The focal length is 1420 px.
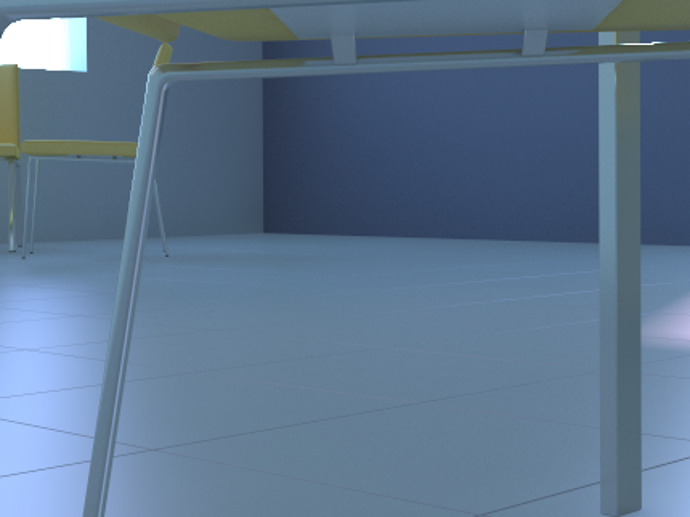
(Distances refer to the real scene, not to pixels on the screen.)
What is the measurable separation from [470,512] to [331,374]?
762mm

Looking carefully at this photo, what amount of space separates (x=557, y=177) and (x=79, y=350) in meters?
3.67

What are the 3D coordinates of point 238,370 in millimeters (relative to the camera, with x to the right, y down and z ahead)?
(-137, 143, 1855)

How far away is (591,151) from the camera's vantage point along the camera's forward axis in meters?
5.41

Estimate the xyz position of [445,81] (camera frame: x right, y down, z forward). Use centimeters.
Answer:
(42, -74, 593)

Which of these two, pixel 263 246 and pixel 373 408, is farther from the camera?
pixel 263 246

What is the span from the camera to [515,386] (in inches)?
66.1

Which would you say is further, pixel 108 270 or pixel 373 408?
pixel 108 270

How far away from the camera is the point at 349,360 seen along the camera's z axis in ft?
6.36

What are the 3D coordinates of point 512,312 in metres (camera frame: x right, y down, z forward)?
(0.31, 0.10, 2.61)

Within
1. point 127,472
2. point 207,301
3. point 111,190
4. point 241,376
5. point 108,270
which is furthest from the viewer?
point 111,190

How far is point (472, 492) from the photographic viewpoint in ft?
3.65

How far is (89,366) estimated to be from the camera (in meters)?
1.91

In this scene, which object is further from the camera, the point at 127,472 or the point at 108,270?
the point at 108,270

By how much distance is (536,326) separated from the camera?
2349mm

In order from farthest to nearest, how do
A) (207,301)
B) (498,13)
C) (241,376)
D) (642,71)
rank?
(642,71) > (207,301) > (241,376) > (498,13)

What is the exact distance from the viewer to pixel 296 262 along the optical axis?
14.1ft

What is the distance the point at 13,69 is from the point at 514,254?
211 centimetres

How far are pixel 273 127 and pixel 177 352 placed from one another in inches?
185

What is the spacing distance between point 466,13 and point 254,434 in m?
0.73

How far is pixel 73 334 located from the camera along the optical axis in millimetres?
2314

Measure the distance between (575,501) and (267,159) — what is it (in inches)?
226

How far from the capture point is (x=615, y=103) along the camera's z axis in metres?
1.00
